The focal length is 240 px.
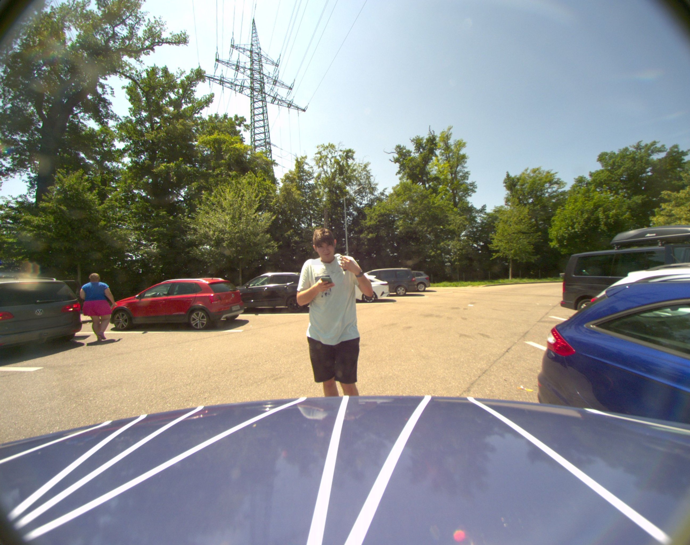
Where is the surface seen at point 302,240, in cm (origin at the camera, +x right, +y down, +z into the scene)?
(-438, -339, 2386)

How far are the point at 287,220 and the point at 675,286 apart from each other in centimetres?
2362

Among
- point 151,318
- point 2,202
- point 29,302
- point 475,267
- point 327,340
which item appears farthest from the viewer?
point 475,267

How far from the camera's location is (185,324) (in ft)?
22.5

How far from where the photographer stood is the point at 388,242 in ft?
89.9

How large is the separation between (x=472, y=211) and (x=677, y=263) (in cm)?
3399

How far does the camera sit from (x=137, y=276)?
62.0 ft

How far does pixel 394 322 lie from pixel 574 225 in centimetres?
2876

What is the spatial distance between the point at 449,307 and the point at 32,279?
26.2 meters

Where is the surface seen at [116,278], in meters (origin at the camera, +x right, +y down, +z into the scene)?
(-17.89, 0.25, 18.83)

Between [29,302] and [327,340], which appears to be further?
[29,302]

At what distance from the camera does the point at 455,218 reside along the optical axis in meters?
27.1

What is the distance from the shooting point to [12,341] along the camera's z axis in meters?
4.81

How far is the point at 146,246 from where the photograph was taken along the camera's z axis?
19.5 meters

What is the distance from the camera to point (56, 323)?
17.9ft

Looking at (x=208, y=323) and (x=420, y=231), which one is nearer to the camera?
(x=208, y=323)

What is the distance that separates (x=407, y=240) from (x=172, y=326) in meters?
25.3

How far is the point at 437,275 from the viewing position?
34456mm

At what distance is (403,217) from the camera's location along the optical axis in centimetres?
2881

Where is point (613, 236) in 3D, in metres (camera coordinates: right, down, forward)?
(27.40, -3.99, 24.85)

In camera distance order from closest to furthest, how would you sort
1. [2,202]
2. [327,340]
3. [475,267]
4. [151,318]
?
[327,340] < [151,318] < [2,202] < [475,267]

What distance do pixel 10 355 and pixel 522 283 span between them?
29.7m
